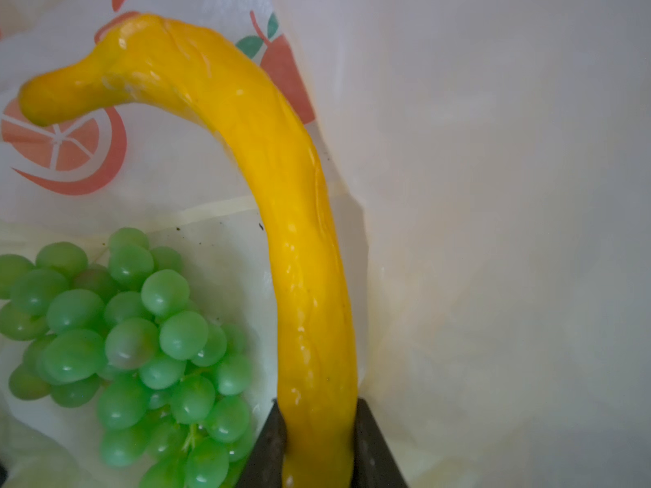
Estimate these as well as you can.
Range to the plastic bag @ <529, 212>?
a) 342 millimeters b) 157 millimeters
b
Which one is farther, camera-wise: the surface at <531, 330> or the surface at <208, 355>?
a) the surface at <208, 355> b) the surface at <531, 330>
b
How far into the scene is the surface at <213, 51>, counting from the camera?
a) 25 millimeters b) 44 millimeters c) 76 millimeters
c
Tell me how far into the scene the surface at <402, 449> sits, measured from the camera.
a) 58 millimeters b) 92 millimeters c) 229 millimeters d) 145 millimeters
d
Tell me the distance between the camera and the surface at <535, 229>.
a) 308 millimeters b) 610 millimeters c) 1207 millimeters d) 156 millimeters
d
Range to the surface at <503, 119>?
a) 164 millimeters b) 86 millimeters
a
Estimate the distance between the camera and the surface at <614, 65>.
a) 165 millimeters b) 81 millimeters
a
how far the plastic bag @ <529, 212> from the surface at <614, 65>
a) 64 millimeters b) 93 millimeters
b
